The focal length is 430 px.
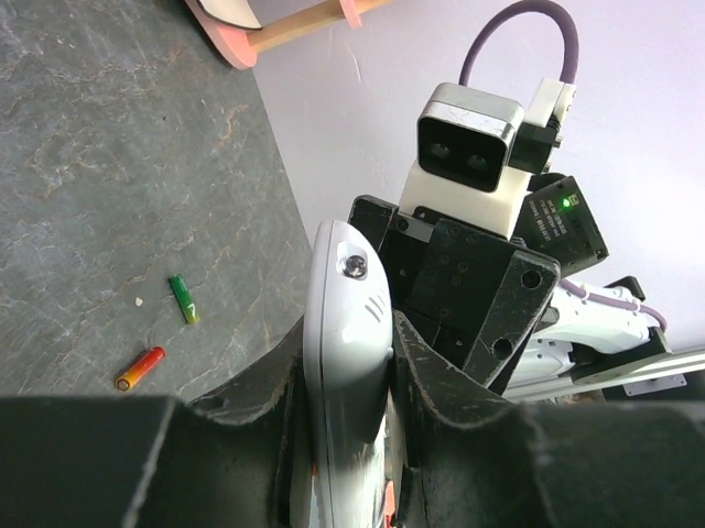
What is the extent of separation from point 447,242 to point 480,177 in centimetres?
3.4

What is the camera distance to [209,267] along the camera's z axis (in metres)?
0.42

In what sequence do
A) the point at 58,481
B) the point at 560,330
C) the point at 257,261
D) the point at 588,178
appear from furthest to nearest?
the point at 588,178
the point at 257,261
the point at 560,330
the point at 58,481

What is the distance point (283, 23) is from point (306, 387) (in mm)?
645

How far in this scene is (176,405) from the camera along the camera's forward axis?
40 mm

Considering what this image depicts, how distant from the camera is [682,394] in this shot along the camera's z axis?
0.89 meters

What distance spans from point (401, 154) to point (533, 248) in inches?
20.55

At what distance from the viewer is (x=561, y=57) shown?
2.261ft

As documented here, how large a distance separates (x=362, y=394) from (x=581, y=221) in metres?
0.21

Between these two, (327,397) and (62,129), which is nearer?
(327,397)

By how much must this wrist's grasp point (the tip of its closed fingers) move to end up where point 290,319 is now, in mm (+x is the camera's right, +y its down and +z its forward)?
(-92, 55, 440)

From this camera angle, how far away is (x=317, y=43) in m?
0.72

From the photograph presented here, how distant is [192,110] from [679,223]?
0.79m

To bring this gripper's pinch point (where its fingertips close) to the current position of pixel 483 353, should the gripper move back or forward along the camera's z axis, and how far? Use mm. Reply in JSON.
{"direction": "forward", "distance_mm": 41}

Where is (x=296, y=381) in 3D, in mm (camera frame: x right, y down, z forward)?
(-13, 25, 92)

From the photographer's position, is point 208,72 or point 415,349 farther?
point 208,72

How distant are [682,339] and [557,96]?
82.0cm

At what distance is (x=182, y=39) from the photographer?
0.49 metres

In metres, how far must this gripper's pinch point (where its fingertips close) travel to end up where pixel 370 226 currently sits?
0.07

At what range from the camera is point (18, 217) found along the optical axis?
239mm

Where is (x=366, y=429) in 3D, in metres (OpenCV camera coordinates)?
(0.002, 0.043, 0.113)

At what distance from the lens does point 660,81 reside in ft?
2.22

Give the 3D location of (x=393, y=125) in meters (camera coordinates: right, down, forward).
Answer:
(0.059, -0.239, 0.740)

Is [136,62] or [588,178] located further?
[588,178]

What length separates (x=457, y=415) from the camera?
6.6 centimetres

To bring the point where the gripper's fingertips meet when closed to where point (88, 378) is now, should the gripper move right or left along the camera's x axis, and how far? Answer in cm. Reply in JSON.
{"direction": "left", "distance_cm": 16.0}

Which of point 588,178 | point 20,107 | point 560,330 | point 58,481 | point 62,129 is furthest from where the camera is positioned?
point 588,178
